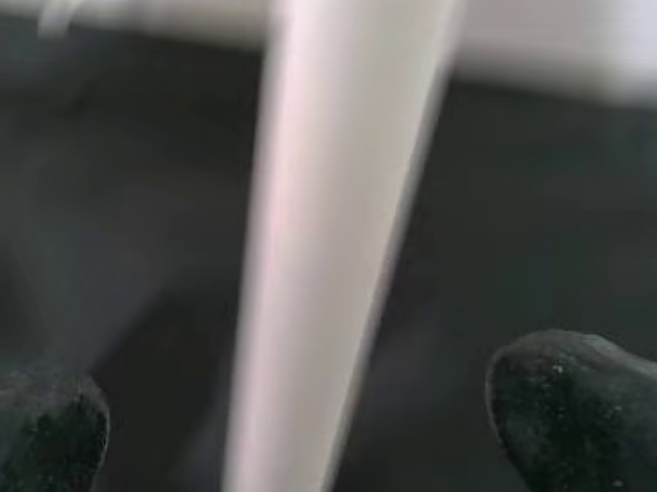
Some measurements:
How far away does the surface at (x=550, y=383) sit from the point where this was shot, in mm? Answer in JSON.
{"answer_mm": 89}
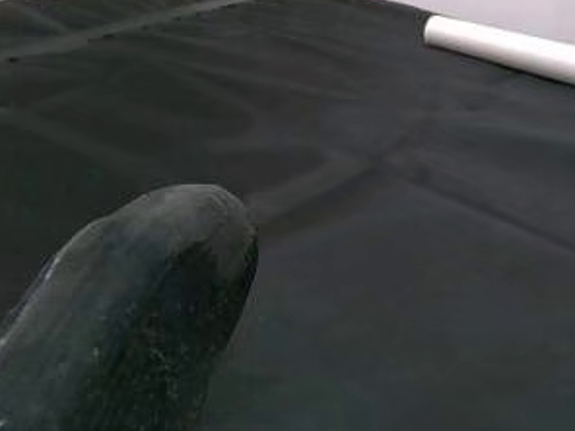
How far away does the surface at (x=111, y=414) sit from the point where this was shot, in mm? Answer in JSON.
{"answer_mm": 71}
